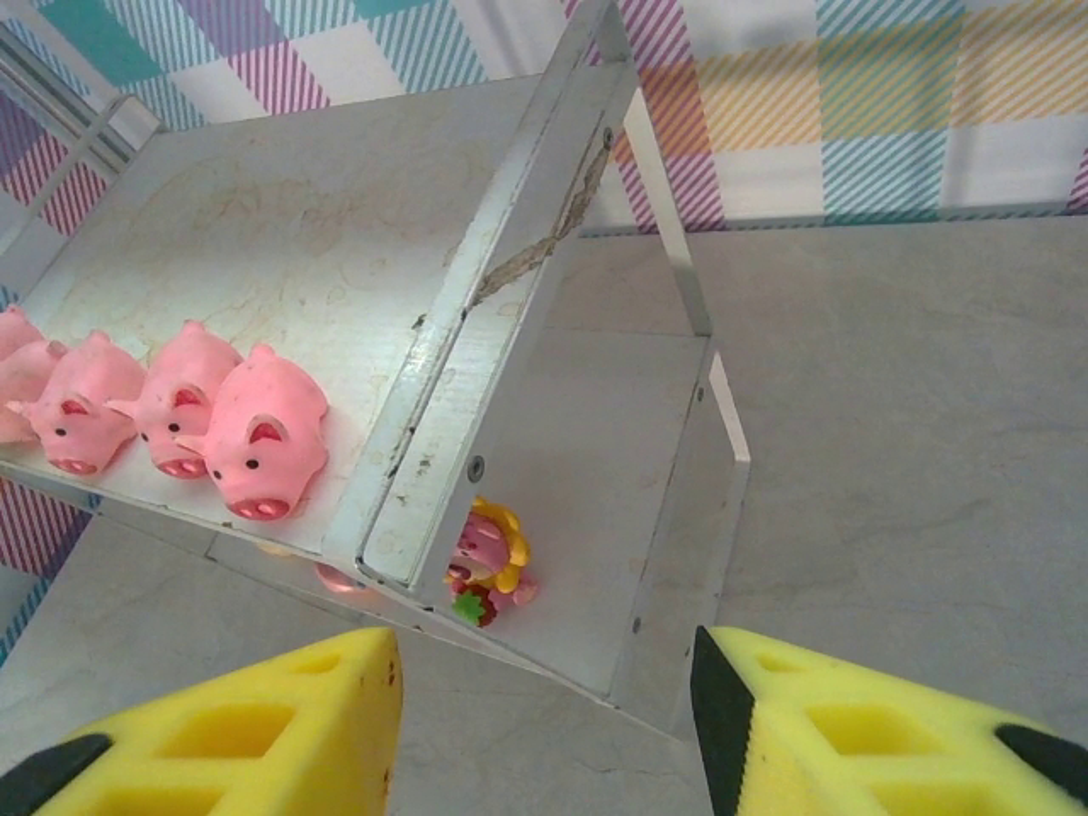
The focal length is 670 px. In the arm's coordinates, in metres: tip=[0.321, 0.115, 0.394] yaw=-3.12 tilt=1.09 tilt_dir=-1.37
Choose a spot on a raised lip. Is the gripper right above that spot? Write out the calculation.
Raised lip: at (495, 306)
Spot straight below the gripper: below the picture
Error right in the picture ≈ -0.030 m
Error up in the picture ≈ 0.114 m
Picture right, in the arm's axes = (cos(yaw), sin(yaw)) = (cos(-3.12), sin(-3.12)) = (-1.000, -0.022)
Picture up, in the arm's axes = (-sin(yaw), cos(yaw)) = (0.022, -1.000)
Move = error right × picture right + error up × picture up = -0.030 × (-1.000, -0.022) + 0.114 × (0.022, -1.000) = (0.033, -0.113) m
Target = tip + move = (0.321, 0.115) + (0.033, -0.113) = (0.354, 0.002) m
Distance to move = √(0.033² + (-0.113)²) = 0.118 m
Lined up (within 0.02 m)? 0.118 ≥ 0.02, so no
